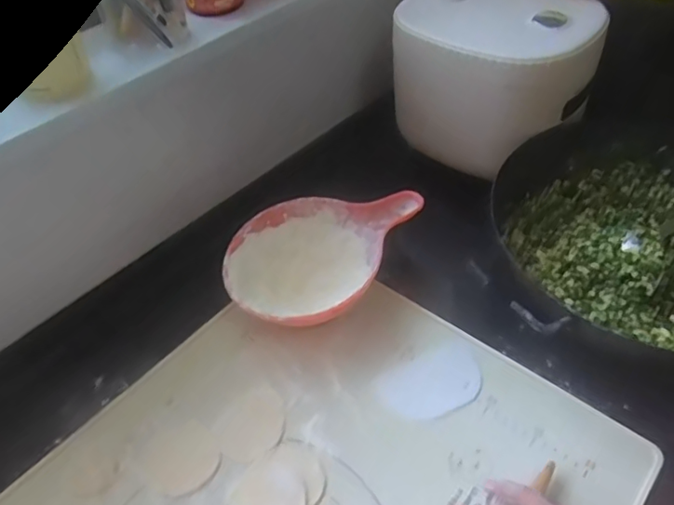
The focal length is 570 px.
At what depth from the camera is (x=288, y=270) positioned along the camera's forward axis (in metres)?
0.659

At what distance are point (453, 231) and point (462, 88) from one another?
283 mm

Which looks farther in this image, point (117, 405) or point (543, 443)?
point (117, 405)

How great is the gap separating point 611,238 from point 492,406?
0.225 meters

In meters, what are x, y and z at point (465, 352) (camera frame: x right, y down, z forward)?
(0.134, 0.104, 0.581)

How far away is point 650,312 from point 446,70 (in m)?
0.344

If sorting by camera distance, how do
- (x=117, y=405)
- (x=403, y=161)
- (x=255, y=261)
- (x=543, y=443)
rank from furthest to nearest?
(x=403, y=161) > (x=255, y=261) > (x=117, y=405) > (x=543, y=443)

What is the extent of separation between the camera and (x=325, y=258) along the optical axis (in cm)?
65.5

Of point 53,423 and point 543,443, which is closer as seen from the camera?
point 543,443

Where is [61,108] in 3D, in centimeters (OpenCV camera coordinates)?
(-27.2, -14.4, 57.3)

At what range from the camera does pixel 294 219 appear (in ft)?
2.217

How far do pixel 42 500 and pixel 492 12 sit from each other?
2.305ft

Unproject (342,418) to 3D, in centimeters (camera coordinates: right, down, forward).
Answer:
(0.6, 16.0, 54.8)

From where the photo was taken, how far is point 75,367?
2.296ft

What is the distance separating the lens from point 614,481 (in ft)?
1.576

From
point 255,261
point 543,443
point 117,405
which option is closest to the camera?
point 543,443

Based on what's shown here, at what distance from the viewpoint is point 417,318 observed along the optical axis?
616mm

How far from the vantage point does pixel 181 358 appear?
0.603m

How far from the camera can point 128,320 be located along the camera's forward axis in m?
0.733

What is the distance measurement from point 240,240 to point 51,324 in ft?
0.824

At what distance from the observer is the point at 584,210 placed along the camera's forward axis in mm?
676

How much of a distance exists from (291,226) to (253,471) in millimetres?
278

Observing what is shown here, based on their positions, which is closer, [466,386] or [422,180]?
[466,386]
